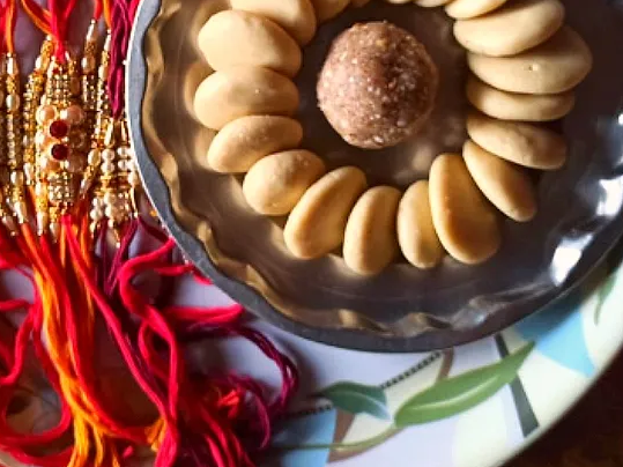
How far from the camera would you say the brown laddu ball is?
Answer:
45.1 centimetres
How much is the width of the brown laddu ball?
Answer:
3.9 centimetres
